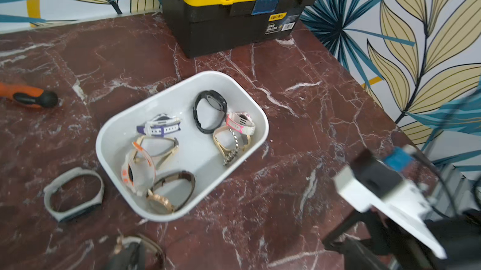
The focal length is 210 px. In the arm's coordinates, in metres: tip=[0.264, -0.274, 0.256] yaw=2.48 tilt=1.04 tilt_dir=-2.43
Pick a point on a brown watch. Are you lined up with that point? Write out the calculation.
Brown watch: pixel (157, 248)
Spot straight below the gripper: (189, 261)
Gap right in the picture: about -0.047 m
Gap up in the picture: about 0.014 m
Picture right, in the arm's axes = (cos(yaw), sin(yaw)) = (cos(2.48), sin(2.48)) = (-0.789, 0.614)
Picture up, in the arm's axes = (-sin(yaw), cos(yaw)) = (-0.614, -0.789)
Move = gap right * picture right + gap up * picture up = -0.047 * (-0.789, 0.614) + 0.014 * (-0.614, -0.789) = (0.028, -0.040) m
New position = tip + move = (0.264, -0.274) + (0.028, -0.040) = (0.292, -0.314) m
Length of the move = sqrt(0.028^2 + (-0.040)^2) = 0.049 m
Lined up (within 0.02 m)? 0.049 >= 0.02, so no
